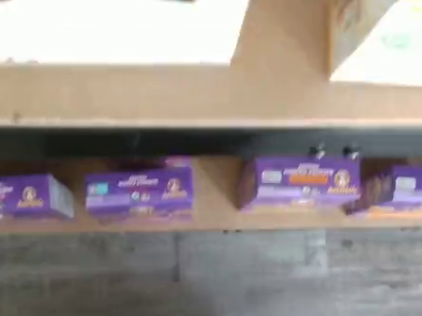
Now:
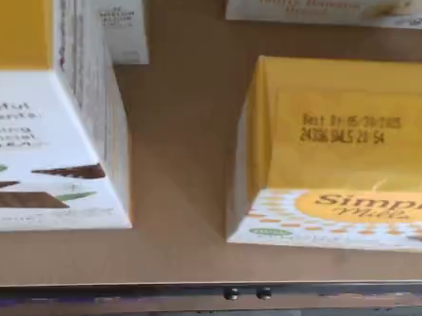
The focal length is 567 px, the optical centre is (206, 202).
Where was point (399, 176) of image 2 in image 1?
out of view
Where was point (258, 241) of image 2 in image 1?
[371, 67]
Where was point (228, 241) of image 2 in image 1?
[334, 74]
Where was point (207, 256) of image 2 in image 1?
[308, 92]
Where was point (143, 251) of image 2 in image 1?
[242, 87]
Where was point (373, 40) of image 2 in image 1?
out of view
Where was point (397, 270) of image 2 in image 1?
out of view
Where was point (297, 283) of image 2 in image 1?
[401, 123]
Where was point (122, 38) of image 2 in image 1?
out of view
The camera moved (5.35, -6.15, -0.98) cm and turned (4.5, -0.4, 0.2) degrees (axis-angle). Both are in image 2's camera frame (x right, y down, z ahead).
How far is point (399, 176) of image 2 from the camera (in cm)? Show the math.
In image 1: out of view, so can't triangulate
Estimated depth ≈ 17.6 cm
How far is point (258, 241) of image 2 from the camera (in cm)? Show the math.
In image 1: (371, 67)
Lens distortion: small
Corrected for the turn = (371, 67) rotated by (-4.5, 0.4, -0.2) degrees = (372, 112)
Disparity in y = 112 − 241 = -129 px
Pixels from centre = 112 − 202 = -90 px
Depth = (focal length × move down − pixels from centre × move ahead) / disparity = (567 × (-6.15) − (-90) × (-0.98)) / (-129) = (-3487.05 − 88.2) / (-129) = -3575.25 / (-129) = 27.7 cm
